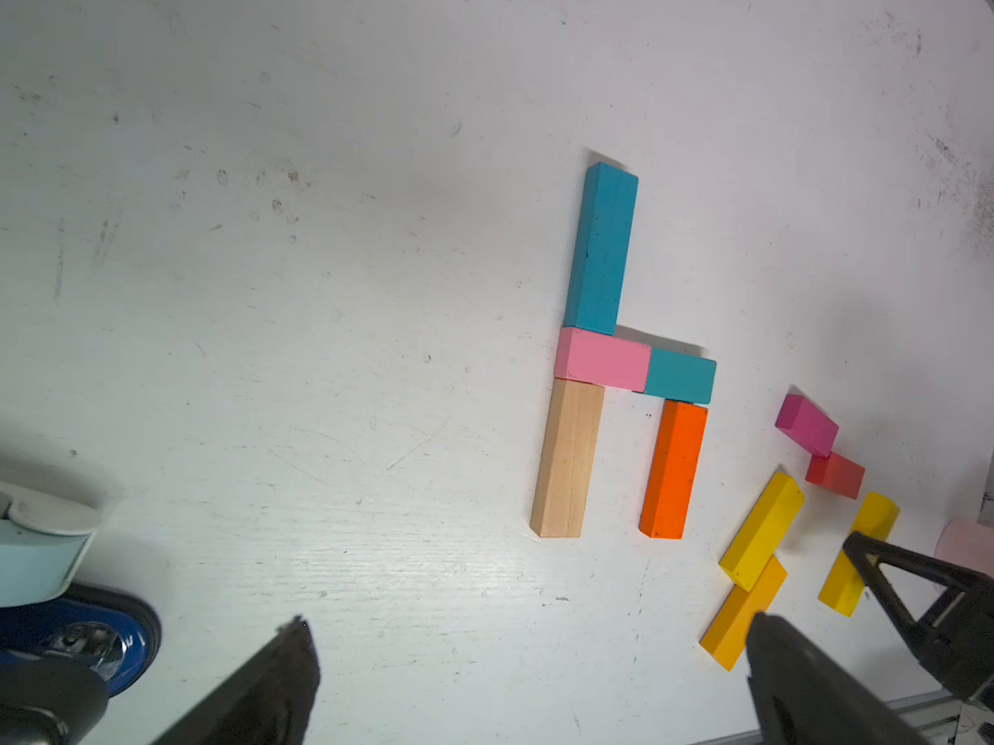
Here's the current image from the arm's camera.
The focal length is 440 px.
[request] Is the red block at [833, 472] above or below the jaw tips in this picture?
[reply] In the picture, the red block at [833, 472] is above the jaw tips.
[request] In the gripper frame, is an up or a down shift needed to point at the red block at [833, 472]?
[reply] The gripper should go down.
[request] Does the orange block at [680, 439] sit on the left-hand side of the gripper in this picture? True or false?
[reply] false
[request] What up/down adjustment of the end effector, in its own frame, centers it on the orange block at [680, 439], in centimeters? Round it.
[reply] Go 8 cm down.
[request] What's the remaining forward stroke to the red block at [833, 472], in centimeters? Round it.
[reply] 25 cm ahead.
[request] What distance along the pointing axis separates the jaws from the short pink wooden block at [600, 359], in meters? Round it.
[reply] Close to 0.18 m.
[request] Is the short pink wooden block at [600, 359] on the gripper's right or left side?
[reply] Confirmed: right.
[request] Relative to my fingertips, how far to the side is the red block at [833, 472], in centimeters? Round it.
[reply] My estimate is 26 cm to the right.
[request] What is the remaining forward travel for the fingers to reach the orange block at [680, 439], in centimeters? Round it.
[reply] Approx. 20 cm.
